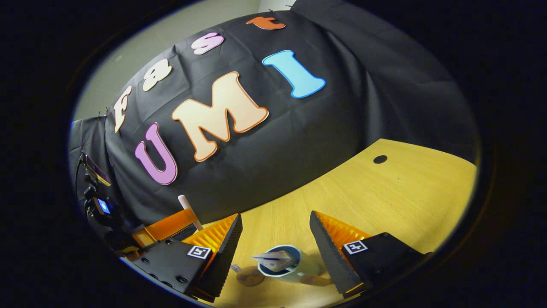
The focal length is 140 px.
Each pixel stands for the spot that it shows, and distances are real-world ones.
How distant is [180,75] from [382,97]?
0.99 meters

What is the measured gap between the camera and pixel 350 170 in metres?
0.41

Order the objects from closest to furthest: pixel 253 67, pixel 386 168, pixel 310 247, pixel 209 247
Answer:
1. pixel 209 247
2. pixel 310 247
3. pixel 386 168
4. pixel 253 67

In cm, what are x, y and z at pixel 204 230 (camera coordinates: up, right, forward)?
(-7.4, -6.2, 9.6)

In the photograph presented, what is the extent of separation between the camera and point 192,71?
1.415 ft

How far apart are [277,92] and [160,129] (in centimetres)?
54.7

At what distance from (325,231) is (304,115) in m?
0.47

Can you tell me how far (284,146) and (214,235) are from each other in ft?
1.45

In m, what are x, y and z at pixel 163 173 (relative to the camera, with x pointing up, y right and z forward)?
(-0.080, -0.498, 0.474)

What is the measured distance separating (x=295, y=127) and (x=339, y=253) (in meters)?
0.48

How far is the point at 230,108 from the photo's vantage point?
0.48 meters

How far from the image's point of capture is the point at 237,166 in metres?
0.52

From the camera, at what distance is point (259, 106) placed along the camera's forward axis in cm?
48.0

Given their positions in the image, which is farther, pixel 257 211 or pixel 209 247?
pixel 257 211

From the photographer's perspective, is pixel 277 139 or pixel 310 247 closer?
pixel 310 247

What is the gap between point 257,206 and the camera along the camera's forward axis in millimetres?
549

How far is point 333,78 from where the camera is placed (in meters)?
0.45

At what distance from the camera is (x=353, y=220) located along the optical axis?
22.3cm

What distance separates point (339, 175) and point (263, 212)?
12.15 inches

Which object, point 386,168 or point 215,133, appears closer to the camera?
point 386,168

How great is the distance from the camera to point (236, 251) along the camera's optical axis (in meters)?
0.30

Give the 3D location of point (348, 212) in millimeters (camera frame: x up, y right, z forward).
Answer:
(-138, 168, 254)

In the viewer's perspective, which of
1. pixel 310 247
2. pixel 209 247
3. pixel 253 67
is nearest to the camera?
pixel 209 247
